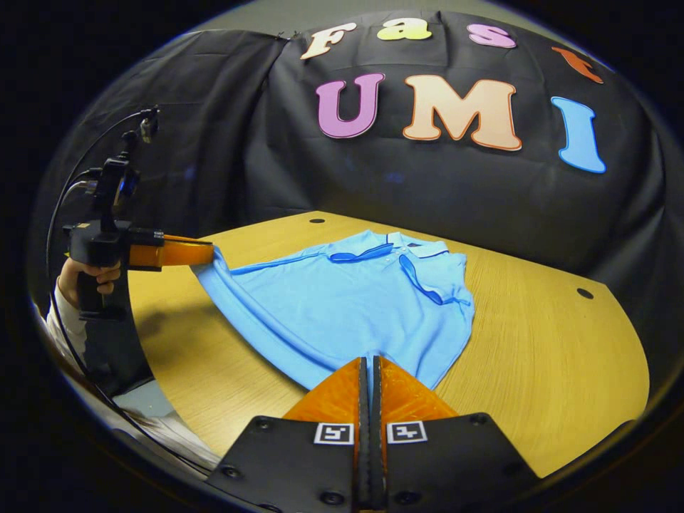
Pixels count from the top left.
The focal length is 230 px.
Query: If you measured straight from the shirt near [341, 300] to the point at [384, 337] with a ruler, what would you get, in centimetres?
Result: 10.3 cm
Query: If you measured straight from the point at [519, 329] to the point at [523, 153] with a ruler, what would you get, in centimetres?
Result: 54.7 cm
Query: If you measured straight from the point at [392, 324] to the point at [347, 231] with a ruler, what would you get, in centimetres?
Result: 44.4 cm
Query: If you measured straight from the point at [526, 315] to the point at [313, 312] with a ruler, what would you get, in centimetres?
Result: 34.6 cm
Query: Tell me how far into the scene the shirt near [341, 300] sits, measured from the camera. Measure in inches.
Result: 13.5 in
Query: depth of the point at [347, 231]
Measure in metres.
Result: 0.687 m
